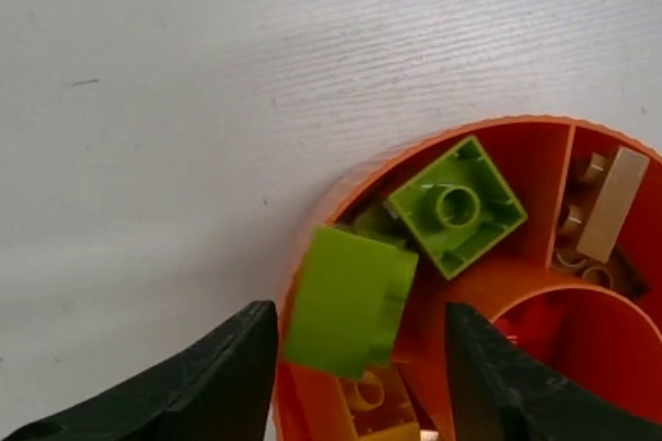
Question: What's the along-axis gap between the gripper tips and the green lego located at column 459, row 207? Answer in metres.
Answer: 0.033 m

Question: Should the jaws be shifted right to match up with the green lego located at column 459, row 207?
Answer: Yes

